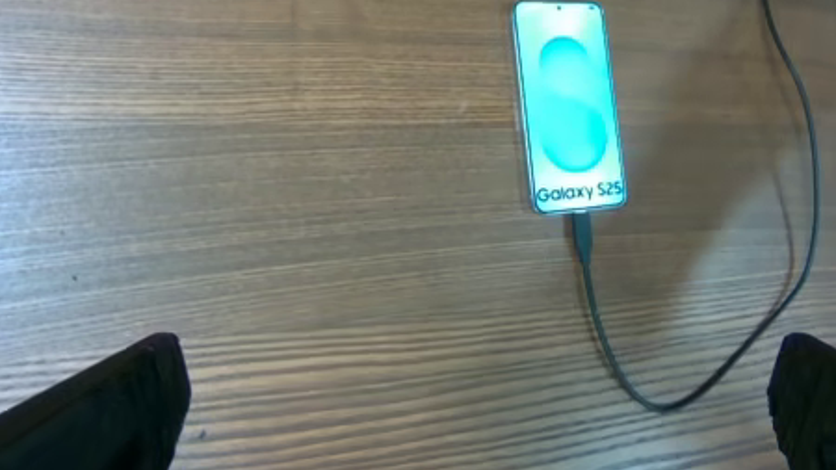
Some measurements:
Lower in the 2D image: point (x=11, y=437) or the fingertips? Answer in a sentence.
In the 2D image, point (x=11, y=437) appears lower than the fingertips.
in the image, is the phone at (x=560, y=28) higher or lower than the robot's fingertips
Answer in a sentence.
The phone at (x=560, y=28) is higher in the image.
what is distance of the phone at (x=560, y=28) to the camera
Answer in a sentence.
Looking through the camera, the phone at (x=560, y=28) is about 42 centimeters away.
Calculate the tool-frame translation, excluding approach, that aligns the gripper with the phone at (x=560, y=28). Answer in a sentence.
In the gripper frame, pointing the fingers straight at the phone at (x=560, y=28) calls for a shift of 5 centimeters to the right and 4 centimeters down.
